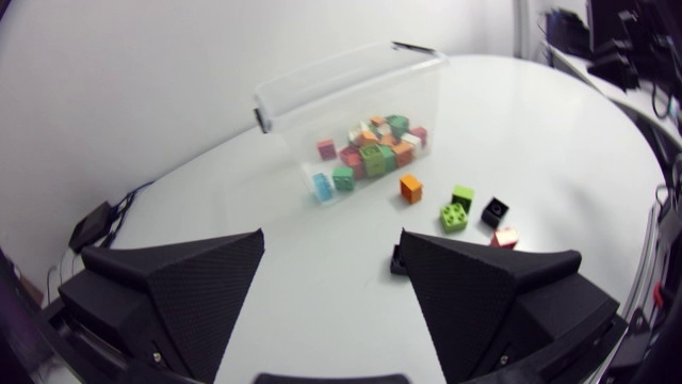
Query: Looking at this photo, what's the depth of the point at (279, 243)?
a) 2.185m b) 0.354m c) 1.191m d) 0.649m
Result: b)
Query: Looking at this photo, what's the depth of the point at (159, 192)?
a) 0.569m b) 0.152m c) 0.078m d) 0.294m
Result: a)
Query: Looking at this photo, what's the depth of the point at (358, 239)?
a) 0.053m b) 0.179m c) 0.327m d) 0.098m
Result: c)
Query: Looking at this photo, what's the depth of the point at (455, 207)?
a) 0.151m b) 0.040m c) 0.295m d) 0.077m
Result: c)
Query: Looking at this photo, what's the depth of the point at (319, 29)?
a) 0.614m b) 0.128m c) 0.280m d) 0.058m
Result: a)
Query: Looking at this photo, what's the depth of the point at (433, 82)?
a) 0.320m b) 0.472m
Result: a)
